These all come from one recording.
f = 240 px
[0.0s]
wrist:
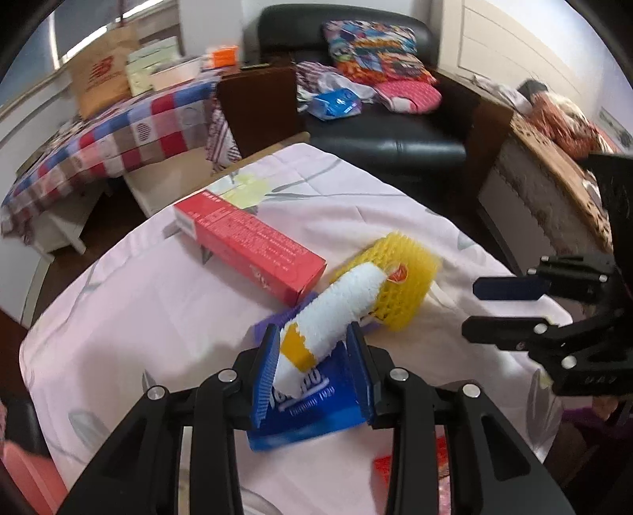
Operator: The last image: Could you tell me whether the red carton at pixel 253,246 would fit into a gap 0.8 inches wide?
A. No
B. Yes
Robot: A. No
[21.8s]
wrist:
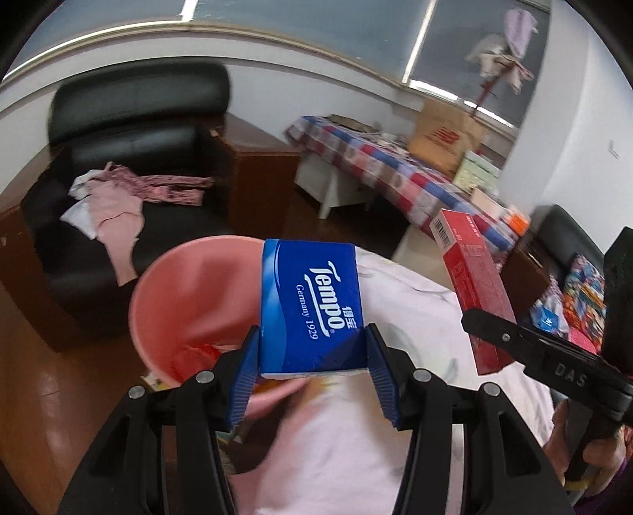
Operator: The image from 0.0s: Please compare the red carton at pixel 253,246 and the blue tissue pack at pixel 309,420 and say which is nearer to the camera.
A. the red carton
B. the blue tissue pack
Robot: B. the blue tissue pack
